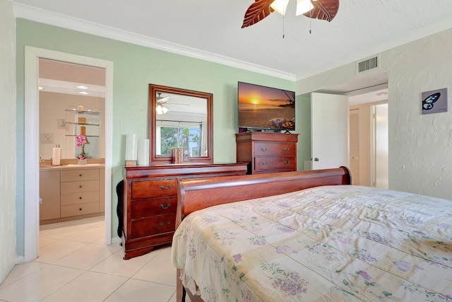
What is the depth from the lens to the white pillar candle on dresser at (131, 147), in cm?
240.8
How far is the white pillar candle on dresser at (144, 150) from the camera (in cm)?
248.8
